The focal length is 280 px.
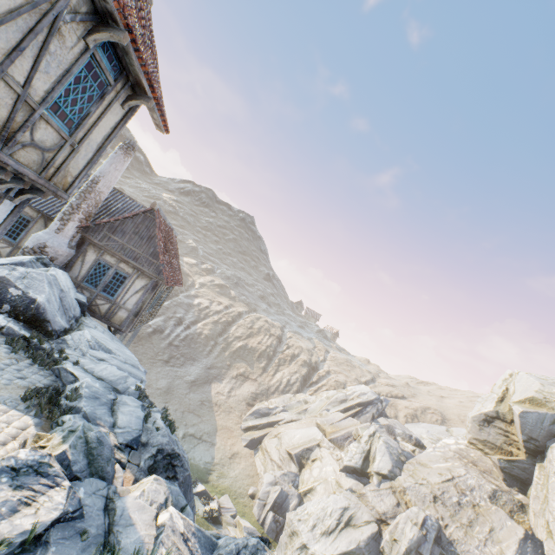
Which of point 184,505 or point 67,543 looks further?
point 184,505

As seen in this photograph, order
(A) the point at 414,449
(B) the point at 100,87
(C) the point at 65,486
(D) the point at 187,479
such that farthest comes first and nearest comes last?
(A) the point at 414,449, (D) the point at 187,479, (B) the point at 100,87, (C) the point at 65,486

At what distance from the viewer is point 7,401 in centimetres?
555

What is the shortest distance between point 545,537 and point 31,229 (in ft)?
109

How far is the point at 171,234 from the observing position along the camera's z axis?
17703mm

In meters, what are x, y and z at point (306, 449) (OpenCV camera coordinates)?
(2.83, 16.79, 27.06)

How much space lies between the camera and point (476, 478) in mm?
21203

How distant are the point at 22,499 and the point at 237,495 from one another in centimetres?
2369

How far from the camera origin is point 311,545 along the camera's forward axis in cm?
1769

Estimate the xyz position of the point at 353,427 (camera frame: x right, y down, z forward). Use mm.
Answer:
(7985, 15834, 29203)

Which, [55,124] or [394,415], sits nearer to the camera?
[55,124]

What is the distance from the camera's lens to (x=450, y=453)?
24.7 meters

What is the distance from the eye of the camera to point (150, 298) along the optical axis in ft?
45.7

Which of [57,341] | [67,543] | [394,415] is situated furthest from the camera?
[394,415]

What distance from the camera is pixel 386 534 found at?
18.3 m

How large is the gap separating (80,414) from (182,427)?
80.0 feet

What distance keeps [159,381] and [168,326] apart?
968 cm

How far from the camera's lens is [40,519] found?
3432 mm

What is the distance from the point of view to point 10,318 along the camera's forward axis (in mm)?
8125

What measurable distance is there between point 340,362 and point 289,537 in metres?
40.5

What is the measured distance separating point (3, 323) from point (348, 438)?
29.2 metres

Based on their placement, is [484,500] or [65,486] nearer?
[65,486]

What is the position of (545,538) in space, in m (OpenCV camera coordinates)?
(16.09, 15.63, 16.64)
